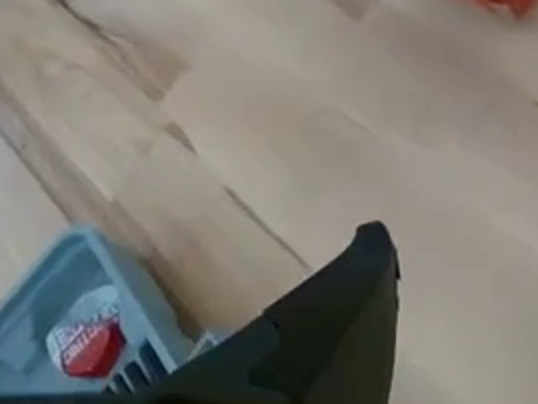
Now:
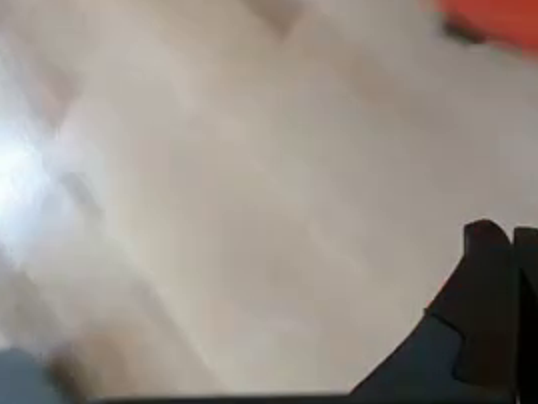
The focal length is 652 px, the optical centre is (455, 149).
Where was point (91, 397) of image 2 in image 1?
[174, 278]
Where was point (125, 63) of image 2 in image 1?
[232, 48]
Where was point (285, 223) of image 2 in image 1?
[355, 127]
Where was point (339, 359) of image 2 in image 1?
[391, 202]
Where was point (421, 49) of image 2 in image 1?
[454, 18]
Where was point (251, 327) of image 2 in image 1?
[324, 197]
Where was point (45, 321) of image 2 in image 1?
[134, 233]
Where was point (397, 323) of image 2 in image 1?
[434, 171]
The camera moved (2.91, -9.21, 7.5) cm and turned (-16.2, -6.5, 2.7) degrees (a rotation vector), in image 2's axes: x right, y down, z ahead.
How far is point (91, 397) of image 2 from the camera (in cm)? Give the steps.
Match in image 1: (174, 278)
Lens distortion: small
With the camera's turn undone = (174, 278) rotated by (16.2, 6.5, -2.7) degrees = (264, 101)
Disparity in y = 101 - 397 = -296 px
Pixels from centre = 101 - 149 = -48 px
Depth = (focal length · move down - pixels from centre · move ahead) / disparity = (652 · (-9.21) - (-48) · 7.5) / (-296) = (-6004.92 - (-360)) / (-296) = -5644.92 / (-296) = 19.1 cm
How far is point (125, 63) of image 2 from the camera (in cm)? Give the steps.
Match in image 1: (232, 48)
Lens distortion: small
With the camera's turn undone = (232, 48) rotated by (16.2, 6.5, -2.7) degrees = (288, -138)
Disparity in y = -138 - 63 = -201 px
Pixels from centre = -138 - 149 = -287 px
Depth = (focal length · move down - pixels from centre · move ahead) / disparity = (652 · (-9.21) - (-287) · 7.5) / (-201) = (-6004.92 - (-2152.5)) / (-201) = -3852.42 / (-201) = 19.2 cm
